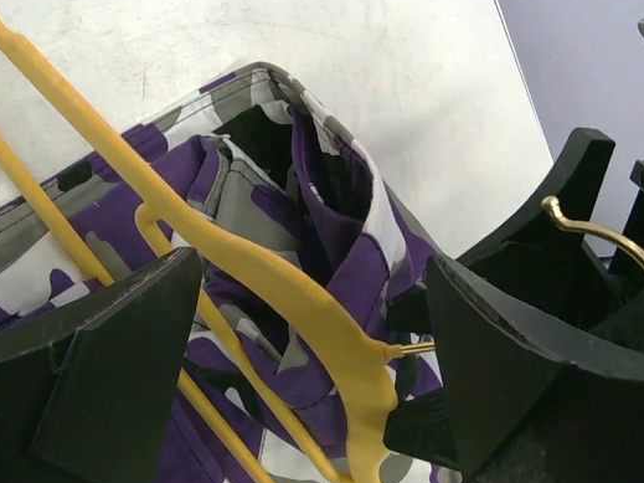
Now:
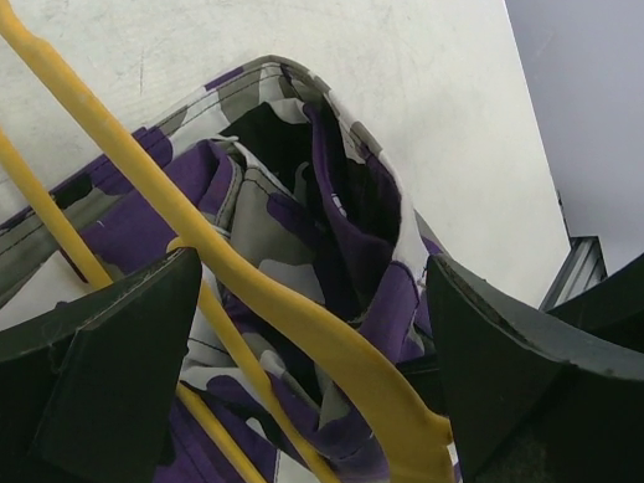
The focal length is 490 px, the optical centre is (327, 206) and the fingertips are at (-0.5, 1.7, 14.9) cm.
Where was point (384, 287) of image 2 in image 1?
[352, 255]
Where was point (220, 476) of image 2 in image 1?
[205, 445]
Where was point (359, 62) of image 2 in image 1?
[353, 77]
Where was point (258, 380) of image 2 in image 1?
[228, 338]
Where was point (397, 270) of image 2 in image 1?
[366, 240]
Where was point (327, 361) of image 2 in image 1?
[292, 312]
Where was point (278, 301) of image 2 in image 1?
[248, 258]
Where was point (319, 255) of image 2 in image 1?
[305, 244]
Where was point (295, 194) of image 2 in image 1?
[286, 190]
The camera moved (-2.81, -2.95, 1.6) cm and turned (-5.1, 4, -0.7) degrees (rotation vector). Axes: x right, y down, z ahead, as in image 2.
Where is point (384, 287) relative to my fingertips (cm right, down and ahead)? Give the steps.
Same point in image 1: (352, 255)
Lens distortion: small
Without the rotation = (352, 255) rotated by (5.1, -4, 0.7) degrees = (317, 211)
Shift in y = 211 - 287 = -76 px
Pixels from centre = 211 - 206 = 5 px
Depth = (focal length · move down - pixels from centre · move ahead) / shift = (490 · (-2.95) - 5 · 1.6) / (-76) = (-1445.5 - 8) / (-76) = -1453.5 / (-76) = 19.1 cm
Right of the camera = (x - centre x) · depth / focal length = (384 - 327) · 19.1 / 490 = 2.2 cm
Down from the camera = (y - centre y) · depth / focal length = (287 - 206) · 19.1 / 490 = 3.2 cm
From the fingertips = (right, down, depth) - fingertips = (2.2, 3.2, 19.1) - (-0.5, 1.7, 14.9) = (2.7, 1.5, 4.2) cm
Between the fingers? no
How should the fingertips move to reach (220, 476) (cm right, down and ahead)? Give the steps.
Same point in image 1: (205, 445)
Lens distortion: small
Without the rotation = (205, 445) rotated by (5.1, -4, 0.7) degrees = (171, 396)
Shift in y = 396 - 476 = -80 px
Pixels from centre = 396 - 206 = 190 px
Depth = (focal length · move down - pixels from centre · move ahead) / shift = (490 · (-2.95) - 190 · 1.6) / (-80) = (-1445.5 - 304) / (-80) = -1749.5 / (-80) = 21.9 cm
Right of the camera ≈ -4.9 cm
Down from the camera ≈ 12.2 cm
From the fingertips = (right, down, depth) - fingertips = (-4.9, 12.2, 21.9) - (-0.5, 1.7, 14.9) = (-4.4, 10.5, 7.0) cm
Between the fingers? no
